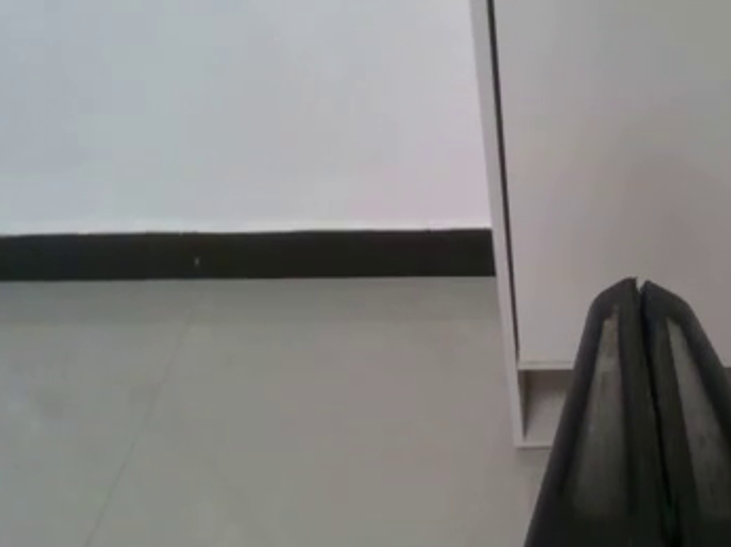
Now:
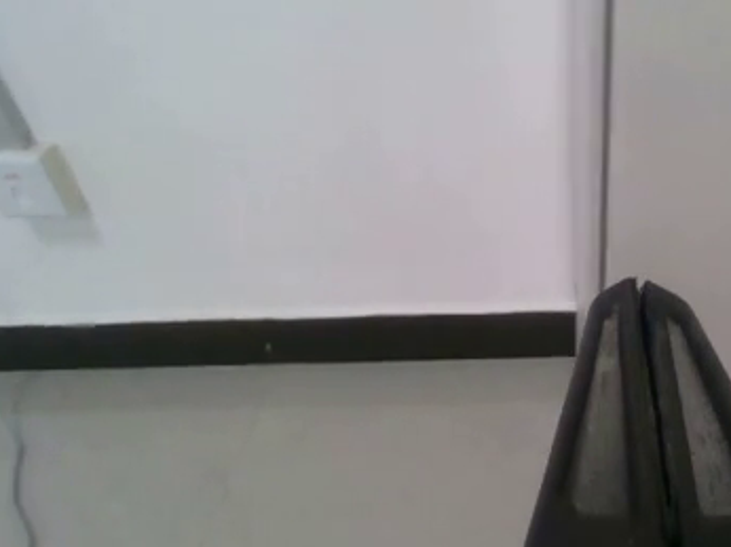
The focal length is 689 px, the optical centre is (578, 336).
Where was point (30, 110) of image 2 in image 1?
out of view
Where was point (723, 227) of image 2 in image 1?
[631, 149]
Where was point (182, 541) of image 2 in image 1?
[102, 462]
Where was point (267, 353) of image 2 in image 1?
[192, 268]
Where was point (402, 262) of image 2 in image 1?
[326, 175]
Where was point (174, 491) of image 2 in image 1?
[94, 410]
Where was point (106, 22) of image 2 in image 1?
out of view
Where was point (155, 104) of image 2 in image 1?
out of view
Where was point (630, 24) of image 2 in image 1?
out of view
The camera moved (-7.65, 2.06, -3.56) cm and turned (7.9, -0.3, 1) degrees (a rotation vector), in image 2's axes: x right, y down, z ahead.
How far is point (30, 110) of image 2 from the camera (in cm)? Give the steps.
Match in image 1: out of view, so can't triangulate
Depth ≈ 73.1 cm
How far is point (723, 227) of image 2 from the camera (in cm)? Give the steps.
Match in image 1: (631, 149)
Lens distortion: small
Without the rotation = (631, 149) rotated by (-7.9, 0.3, -1) degrees = (631, 247)
Shift in x = 631 - 723 = -92 px
Pixels from centre = 631 - 578 = 53 px
Depth = (focal length * move right - pixels from centre * move ahead) / shift = (689 * (-7.65) - 53 * (-3.56)) / (-92) = (-5270.85 - (-188.68)) / (-92) = -5082.17 / (-92) = 55.2 cm
